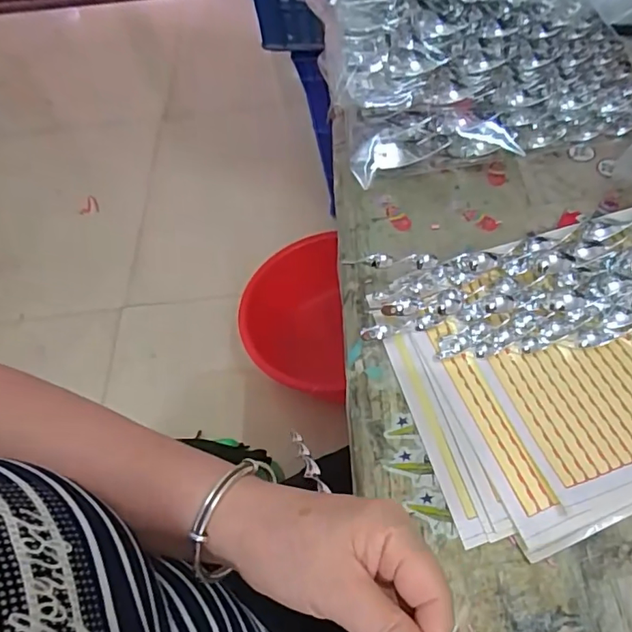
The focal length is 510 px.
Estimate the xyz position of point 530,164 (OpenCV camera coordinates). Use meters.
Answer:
(0.217, -0.147, 0.503)

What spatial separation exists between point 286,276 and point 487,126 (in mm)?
762

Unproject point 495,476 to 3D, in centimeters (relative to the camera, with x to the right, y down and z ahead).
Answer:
(12.0, 10.7, 31.2)

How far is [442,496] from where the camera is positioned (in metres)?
0.32

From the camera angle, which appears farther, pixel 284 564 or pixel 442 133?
pixel 442 133

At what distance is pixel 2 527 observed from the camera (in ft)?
0.65

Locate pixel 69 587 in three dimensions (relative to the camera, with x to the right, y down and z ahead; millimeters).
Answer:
(-88, 101, 193)

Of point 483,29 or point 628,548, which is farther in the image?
point 483,29

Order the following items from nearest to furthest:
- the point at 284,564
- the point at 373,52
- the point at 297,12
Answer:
the point at 284,564 < the point at 373,52 < the point at 297,12

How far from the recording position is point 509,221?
1.526 feet

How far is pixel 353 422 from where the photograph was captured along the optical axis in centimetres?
37.1

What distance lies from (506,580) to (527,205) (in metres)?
0.35

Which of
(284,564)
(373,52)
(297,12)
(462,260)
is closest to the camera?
(284,564)

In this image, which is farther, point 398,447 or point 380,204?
point 380,204

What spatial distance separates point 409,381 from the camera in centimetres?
37.5

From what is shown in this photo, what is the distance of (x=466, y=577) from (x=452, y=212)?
1.074 feet

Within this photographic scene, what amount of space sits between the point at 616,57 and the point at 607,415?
0.42 m

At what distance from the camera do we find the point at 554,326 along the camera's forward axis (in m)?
0.36

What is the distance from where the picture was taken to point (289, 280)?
1.24 metres

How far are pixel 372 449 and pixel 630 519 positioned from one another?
17.8 centimetres

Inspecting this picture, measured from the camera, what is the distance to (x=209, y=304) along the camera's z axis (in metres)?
1.35

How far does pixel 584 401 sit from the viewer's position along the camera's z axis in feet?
1.08

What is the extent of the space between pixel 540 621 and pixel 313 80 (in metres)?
1.14
